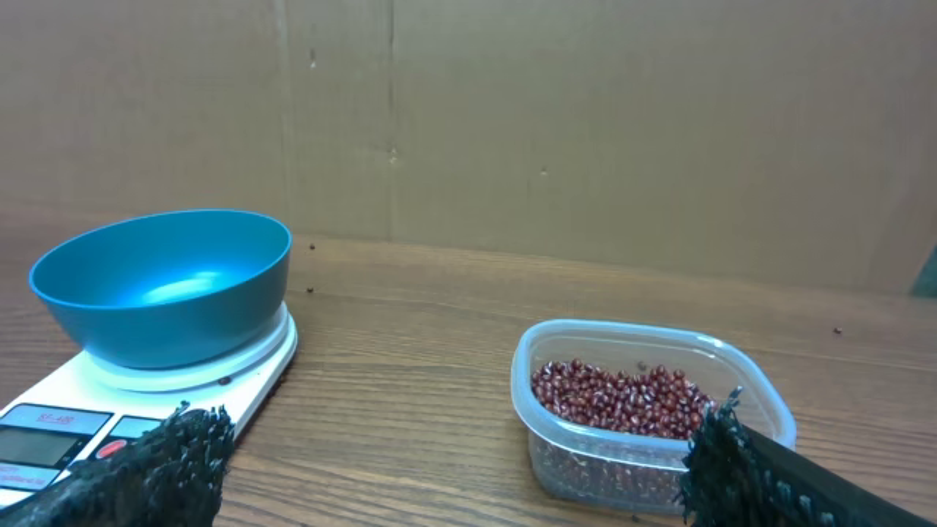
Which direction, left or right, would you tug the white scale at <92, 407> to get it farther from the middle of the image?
Left

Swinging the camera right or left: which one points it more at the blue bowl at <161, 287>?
Left

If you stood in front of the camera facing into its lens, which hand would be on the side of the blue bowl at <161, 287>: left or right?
Right

